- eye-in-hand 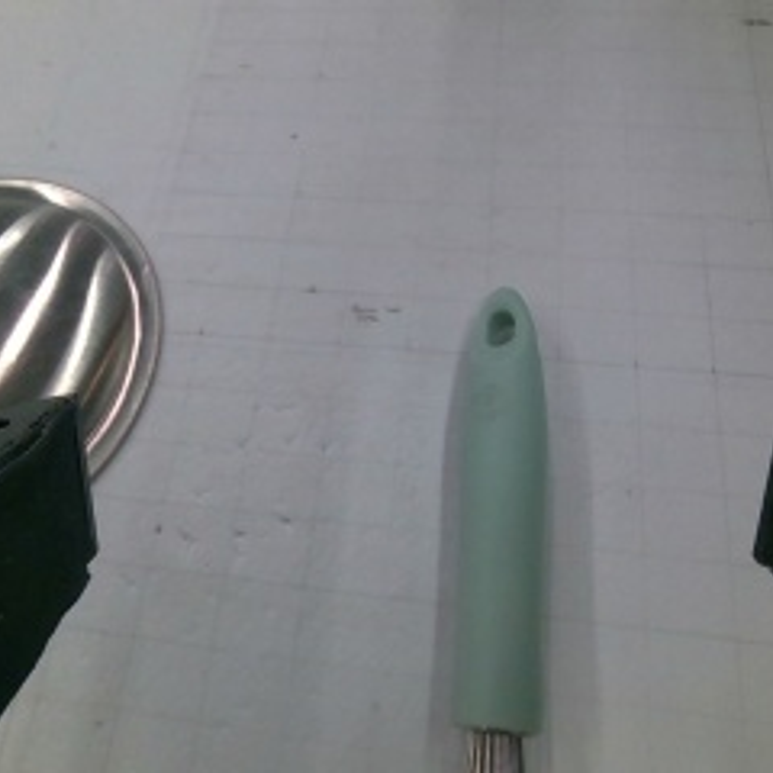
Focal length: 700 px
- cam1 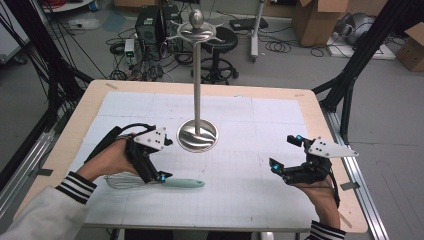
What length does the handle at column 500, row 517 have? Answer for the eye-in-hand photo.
123 mm
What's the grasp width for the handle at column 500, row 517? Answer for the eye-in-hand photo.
22 mm
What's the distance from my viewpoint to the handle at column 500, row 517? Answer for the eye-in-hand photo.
184 mm
